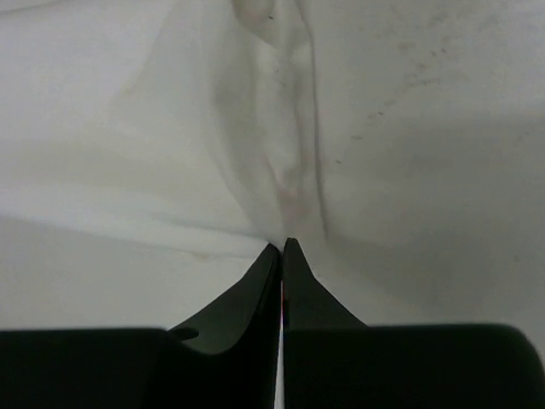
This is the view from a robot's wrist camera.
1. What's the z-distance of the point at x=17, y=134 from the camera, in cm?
Around 26.3 cm.
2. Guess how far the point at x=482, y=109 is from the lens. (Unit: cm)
Around 12.6 cm.
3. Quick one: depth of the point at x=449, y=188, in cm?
Around 13.8 cm.
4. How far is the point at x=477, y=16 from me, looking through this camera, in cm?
Around 12.0 cm.
